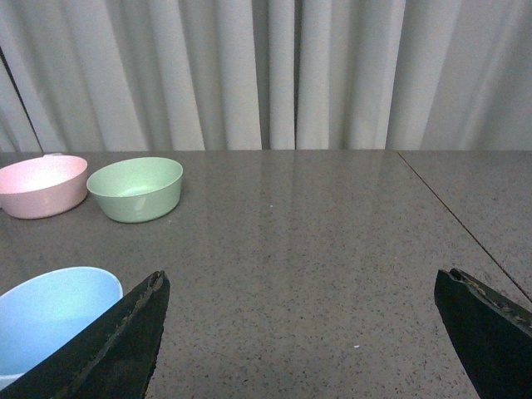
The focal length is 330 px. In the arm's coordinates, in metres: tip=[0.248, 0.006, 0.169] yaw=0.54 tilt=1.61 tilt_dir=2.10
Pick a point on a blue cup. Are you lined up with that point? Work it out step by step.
Blue cup: pixel (51, 307)
Where the gripper would land if lowered vertically: below the picture
Gap right in the picture ≈ -0.151 m
Gap up in the picture ≈ 0.079 m
Picture right, in the arm's axes = (cos(yaw), sin(yaw)) = (cos(0.54), sin(0.54)) = (0.858, 0.514)
Picture up, in the arm's axes = (-sin(yaw), cos(yaw)) = (-0.514, 0.858)
Move = gap right × picture right + gap up × picture up = -0.151 × (0.858, 0.514) + 0.079 × (-0.514, 0.858) = (-0.170, -0.010) m
Goal = tip + move = (0.248, 0.006) + (-0.170, -0.010) = (0.078, -0.004) m
Distance to move = √((-0.170)² + (-0.010)²) = 0.170 m
Lined up (within 0.02 m)? 0.170 ≥ 0.02, so no
